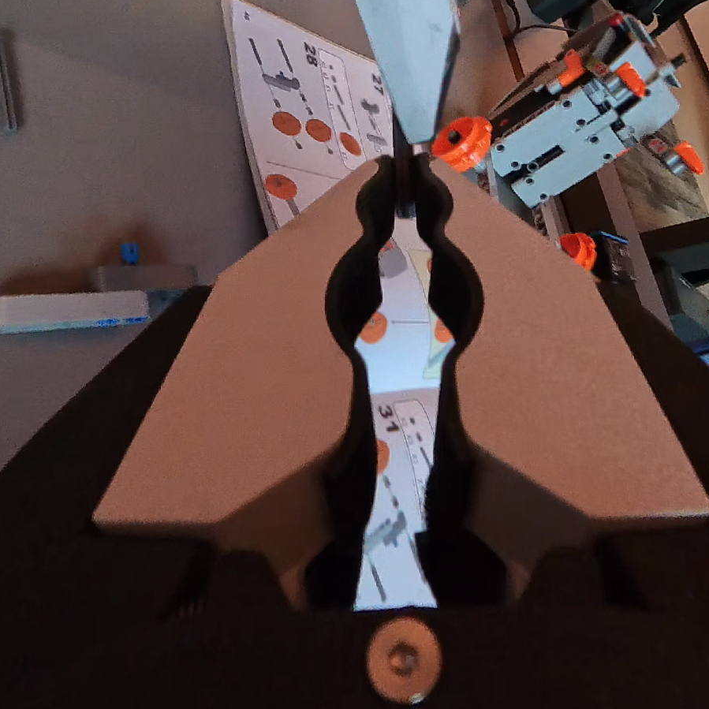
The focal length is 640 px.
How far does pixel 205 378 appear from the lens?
85 mm

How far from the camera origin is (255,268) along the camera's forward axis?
3.97 inches

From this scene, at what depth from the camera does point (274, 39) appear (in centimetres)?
27.8

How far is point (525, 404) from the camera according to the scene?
0.256 feet

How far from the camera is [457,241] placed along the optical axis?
102 mm

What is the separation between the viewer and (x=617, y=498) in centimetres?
6.9

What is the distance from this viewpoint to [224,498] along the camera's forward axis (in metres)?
0.073

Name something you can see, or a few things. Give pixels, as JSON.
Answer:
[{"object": "pin", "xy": [403, 194]}]

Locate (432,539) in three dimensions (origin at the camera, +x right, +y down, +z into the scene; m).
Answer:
(0.032, 0.066, 0.262)

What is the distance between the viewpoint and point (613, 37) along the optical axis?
13.08 inches
